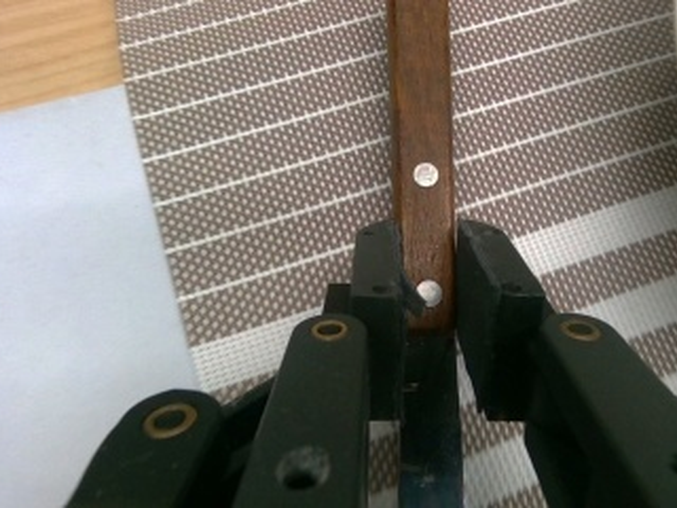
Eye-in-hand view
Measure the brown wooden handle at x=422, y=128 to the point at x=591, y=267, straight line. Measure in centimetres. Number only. 5.9
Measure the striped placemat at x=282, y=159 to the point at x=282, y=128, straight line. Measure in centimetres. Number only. 0.9
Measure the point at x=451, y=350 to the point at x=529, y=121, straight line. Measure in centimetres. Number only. 7.1
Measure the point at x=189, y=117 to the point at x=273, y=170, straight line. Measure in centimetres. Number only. 2.8
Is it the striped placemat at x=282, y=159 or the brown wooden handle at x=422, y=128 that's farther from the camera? striped placemat
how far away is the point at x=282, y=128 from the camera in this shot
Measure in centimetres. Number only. 12.6
